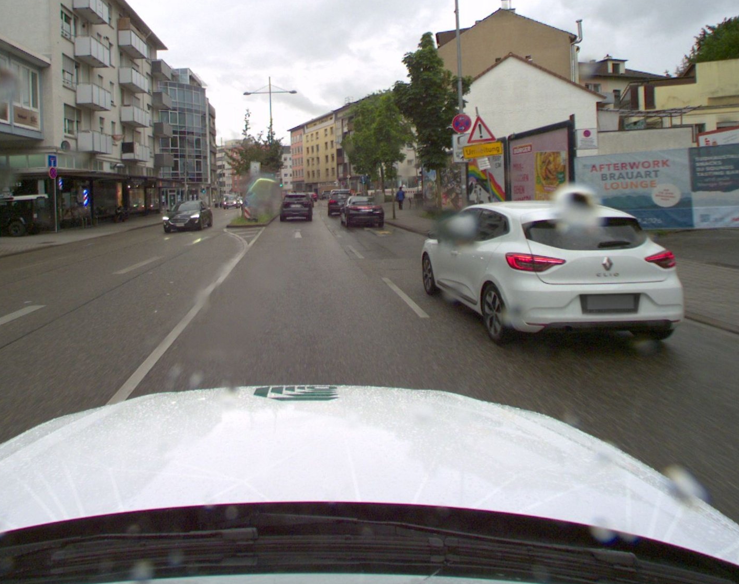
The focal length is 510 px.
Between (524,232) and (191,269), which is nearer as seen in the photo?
(524,232)

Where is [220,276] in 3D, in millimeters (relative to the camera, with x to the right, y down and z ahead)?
(-2815, -280, 9298)

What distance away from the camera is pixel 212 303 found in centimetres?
699

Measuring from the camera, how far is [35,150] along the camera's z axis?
23764mm

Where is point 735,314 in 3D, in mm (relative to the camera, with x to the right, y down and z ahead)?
(4048, 165, 6662)

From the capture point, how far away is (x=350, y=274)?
956 centimetres

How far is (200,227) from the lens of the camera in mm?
23423

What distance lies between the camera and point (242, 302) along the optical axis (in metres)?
7.12

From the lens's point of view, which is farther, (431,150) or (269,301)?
(431,150)

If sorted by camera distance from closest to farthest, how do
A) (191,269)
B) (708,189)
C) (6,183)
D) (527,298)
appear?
(527,298) < (191,269) < (708,189) < (6,183)

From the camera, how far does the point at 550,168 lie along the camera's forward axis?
14.4 metres

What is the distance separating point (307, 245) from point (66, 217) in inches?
764

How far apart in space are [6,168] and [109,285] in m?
22.4

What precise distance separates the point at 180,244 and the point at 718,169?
45.7ft

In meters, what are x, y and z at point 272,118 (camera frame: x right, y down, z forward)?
(-7.72, -13.37, 37.89)

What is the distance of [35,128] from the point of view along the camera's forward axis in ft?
75.2

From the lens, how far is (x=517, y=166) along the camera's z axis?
53.5 feet

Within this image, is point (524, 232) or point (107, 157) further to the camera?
point (107, 157)

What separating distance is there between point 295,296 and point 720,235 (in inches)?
389

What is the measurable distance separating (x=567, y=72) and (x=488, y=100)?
34.0 ft

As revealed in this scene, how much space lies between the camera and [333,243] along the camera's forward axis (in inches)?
604

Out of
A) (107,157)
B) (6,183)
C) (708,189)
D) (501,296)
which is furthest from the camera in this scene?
(107,157)

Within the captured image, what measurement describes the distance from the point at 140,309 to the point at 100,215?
94.4ft
